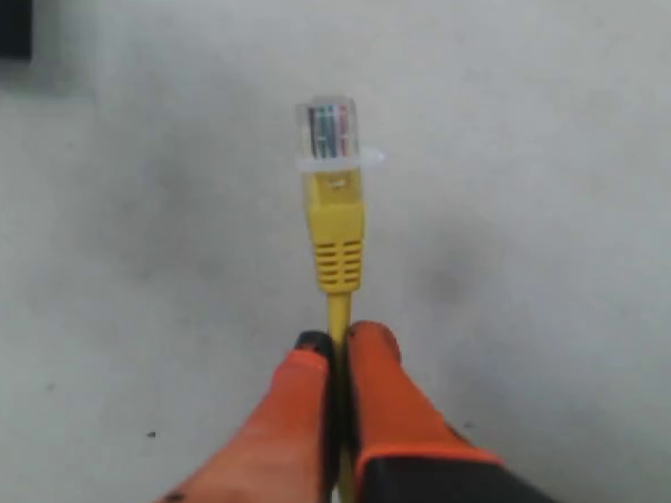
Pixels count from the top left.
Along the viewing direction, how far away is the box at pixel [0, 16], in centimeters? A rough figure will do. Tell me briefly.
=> It's 17 cm away.
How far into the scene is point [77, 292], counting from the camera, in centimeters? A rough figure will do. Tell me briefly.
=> The depth is 19 cm.
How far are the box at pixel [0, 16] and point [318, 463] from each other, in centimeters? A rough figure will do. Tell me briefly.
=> About 17 cm apart.
